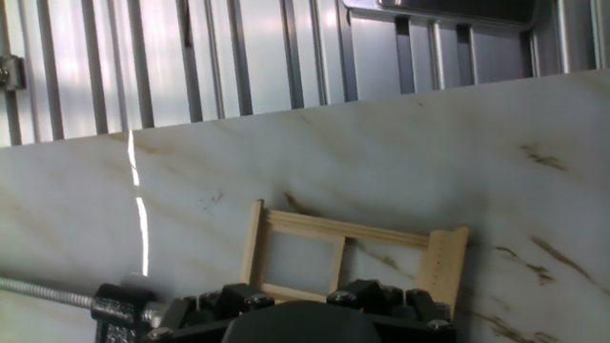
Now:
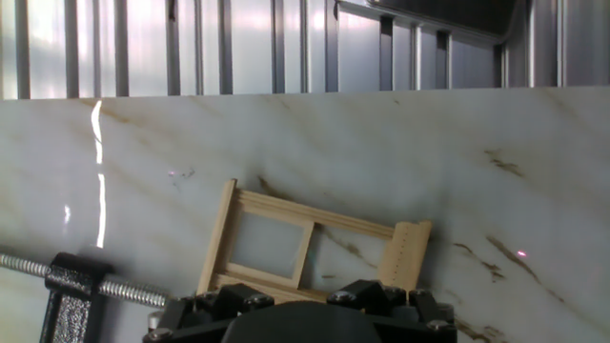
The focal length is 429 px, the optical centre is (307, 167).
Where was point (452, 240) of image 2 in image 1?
[493, 244]
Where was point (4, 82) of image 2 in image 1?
[39, 124]
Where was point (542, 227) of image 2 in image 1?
[592, 223]
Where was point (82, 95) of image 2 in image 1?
[111, 130]
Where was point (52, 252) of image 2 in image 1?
[96, 284]
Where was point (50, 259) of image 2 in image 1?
[94, 291]
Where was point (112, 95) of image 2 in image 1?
[139, 127]
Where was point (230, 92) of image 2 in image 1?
[250, 113]
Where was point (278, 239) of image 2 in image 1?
[311, 256]
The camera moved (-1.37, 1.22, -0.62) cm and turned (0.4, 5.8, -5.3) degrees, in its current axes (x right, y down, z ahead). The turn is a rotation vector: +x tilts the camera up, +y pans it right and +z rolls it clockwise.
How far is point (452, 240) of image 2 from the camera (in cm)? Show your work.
Match in image 1: (493, 244)
Lens distortion: small
Without the rotation = (493, 244) rotated by (-0.4, -5.8, 5.3) degrees = (436, 259)
Disparity in y = 259 − 240 = 19 px
Pixels from centre = 259 − 167 = 92 px
Depth = (focal length × move down − pixels from centre × move ahead) / disparity = (429 × 1.22 − 92 × (-0.62)) / 19 = (523.38 − (-57.04)) / 19 = 580.42 / 19 = 30.5 cm
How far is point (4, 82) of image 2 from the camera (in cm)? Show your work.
Match in image 1: (39, 124)
Lens distortion: small
Without the rotation = (39, 124) rotated by (-0.4, -5.8, 5.3) degrees = (-20, 96)
Disparity in x = -20 − 4 = -24 px
Pixels from centre = -20 − 307 = -327 px
Depth = (focal length × move right − pixels from centre × move ahead) / disparity = (429 × (-1.37) − (-327) × (-0.62)) / (-24) = (-587.73 − 202.74) / (-24) = -790.47 / (-24) = 32.9 cm
